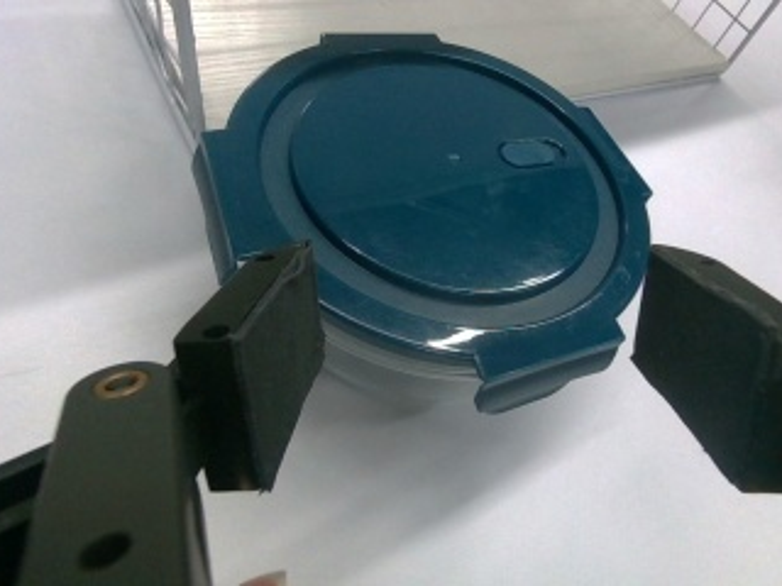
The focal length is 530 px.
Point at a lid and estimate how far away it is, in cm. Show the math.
Position in the image: (399, 152)
Opposite edges: (236, 107), (627, 302)
Size in the image = √((627 - 236)² + (302 - 107)²) = 437 px
True size ≈ 13.9 cm
Distance from the camera = focal length × true size / size in the image = 530 × 13.9 / 437 = 16.9 cm
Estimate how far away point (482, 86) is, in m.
0.210
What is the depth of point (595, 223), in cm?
18.3
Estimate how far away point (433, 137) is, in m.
0.186
